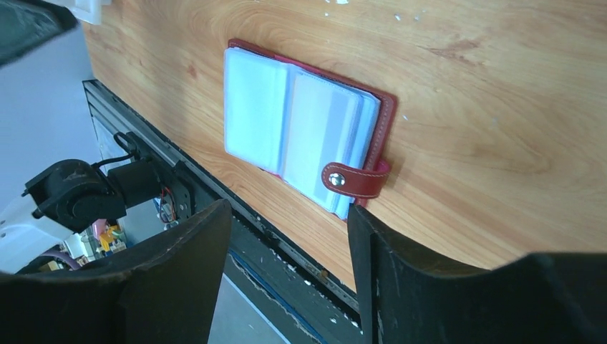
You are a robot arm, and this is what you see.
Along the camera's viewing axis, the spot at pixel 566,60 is 12.5cm out.
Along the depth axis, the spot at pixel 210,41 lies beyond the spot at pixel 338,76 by 8.3cm.
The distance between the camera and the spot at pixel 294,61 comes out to 21.9cm.
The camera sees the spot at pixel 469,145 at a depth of 16.1cm.
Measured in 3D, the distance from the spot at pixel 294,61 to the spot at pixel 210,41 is 11.2cm.
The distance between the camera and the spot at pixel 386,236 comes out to 9.7cm.
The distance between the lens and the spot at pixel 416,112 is 17.4cm.
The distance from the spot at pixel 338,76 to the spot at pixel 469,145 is 9.1cm.
